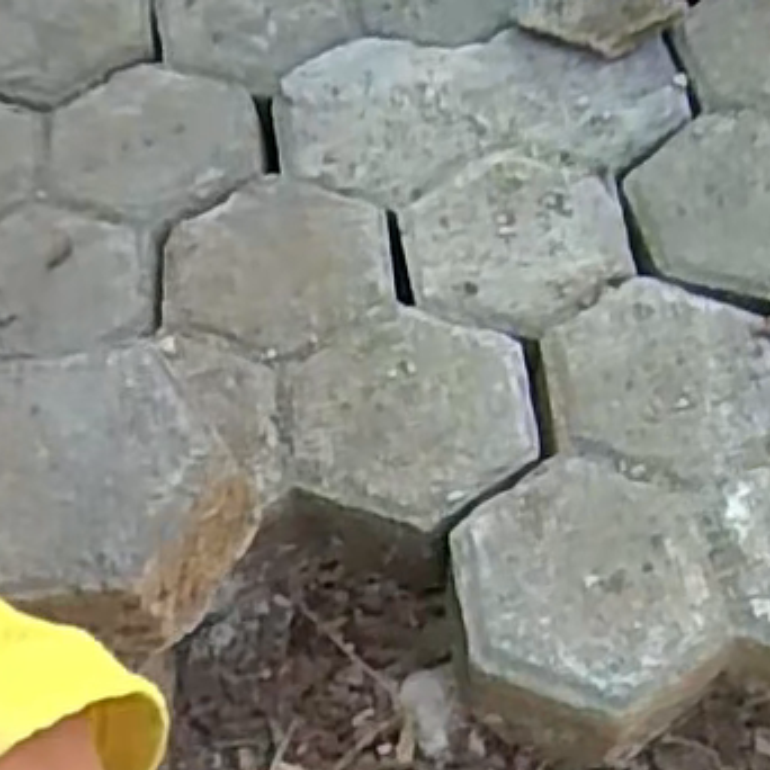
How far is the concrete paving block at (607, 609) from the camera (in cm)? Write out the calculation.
Endpoints: (589, 458), (589, 765)
Physical span: about 11.7 cm
Span in pixels = 765 - 458 = 307 px
Focal length: about 1330 px
Distance from the camera = focal length * physical span / span in pixels = 1330 * 11.7 / 307 = 50.7 cm
